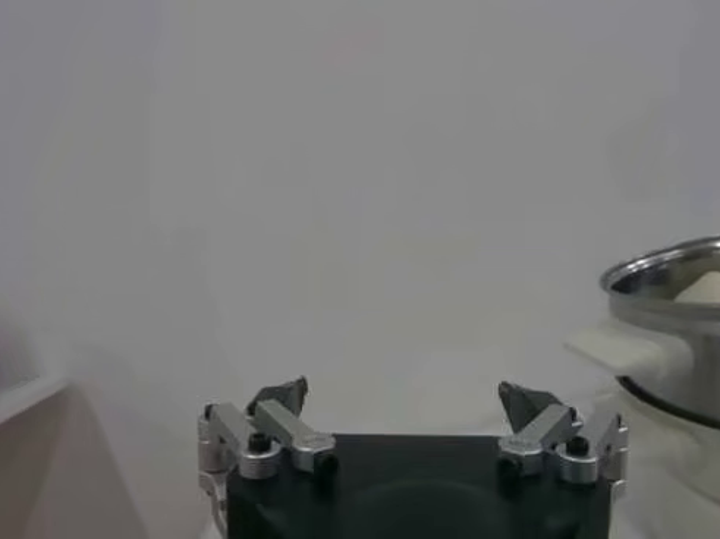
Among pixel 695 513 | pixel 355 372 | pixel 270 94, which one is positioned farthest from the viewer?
pixel 355 372

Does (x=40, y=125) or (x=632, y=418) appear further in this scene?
(x=40, y=125)

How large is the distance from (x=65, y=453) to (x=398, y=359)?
1.539 ft

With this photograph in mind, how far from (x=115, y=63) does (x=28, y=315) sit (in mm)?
338

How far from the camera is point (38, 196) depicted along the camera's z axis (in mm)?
618

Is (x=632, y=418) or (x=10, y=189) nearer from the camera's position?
(x=632, y=418)

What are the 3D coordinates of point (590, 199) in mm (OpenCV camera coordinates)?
(304, -91, 617)

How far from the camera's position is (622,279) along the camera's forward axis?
0.407 meters

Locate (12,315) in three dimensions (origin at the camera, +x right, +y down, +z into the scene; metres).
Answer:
(-0.446, 0.060, 0.641)

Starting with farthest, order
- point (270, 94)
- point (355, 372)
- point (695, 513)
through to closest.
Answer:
point (355, 372) → point (270, 94) → point (695, 513)

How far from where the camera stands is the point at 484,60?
0.595 m

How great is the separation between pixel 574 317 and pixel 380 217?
29.6cm

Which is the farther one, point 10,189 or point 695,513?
point 10,189

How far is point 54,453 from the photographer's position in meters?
0.670

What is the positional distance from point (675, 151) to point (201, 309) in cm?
65.5

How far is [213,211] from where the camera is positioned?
621mm

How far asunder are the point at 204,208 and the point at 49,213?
193mm

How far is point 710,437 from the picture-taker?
0.893ft

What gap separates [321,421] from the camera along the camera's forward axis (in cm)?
66.1

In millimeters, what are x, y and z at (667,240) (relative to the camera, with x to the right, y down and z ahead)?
(414, -38, 621)

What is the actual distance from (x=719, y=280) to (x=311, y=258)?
439 mm

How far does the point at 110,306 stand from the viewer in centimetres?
63.9

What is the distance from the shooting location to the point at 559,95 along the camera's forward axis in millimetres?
600
